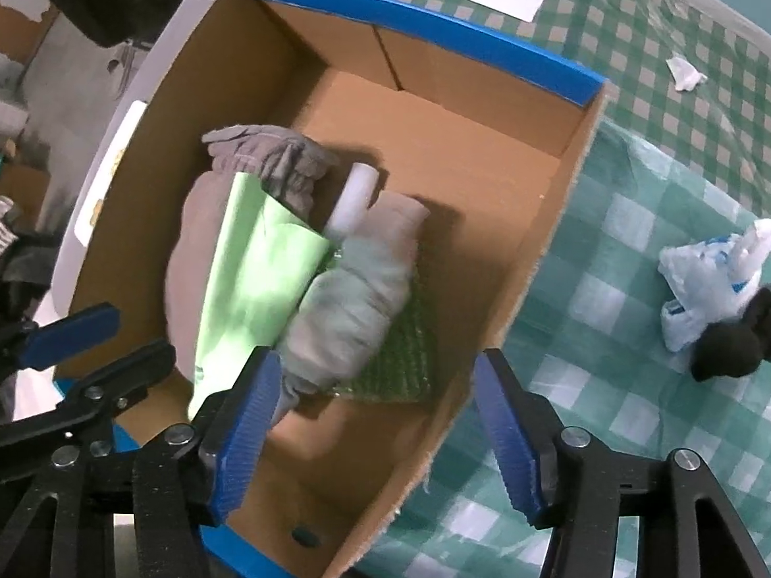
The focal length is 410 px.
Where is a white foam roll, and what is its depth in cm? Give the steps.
Position in the image: (356, 197)
Edge pixels: (335, 242), (370, 166)
Size in pixels = sqrt((370 - 335)**2 + (242 - 166)**2) = 84 px
True size ~ 5.5 cm
Depth = focal length * true size / size in pixels = 410 * 5.5 / 84 = 26.8 cm
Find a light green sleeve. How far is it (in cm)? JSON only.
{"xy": [255, 277], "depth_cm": 24.2}
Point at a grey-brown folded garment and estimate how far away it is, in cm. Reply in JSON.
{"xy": [189, 237], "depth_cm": 24.3}
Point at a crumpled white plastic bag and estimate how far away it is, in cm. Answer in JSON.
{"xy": [715, 277], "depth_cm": 18.5}
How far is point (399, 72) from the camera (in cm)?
25.2
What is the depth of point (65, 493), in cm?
5.3
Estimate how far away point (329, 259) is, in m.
0.254
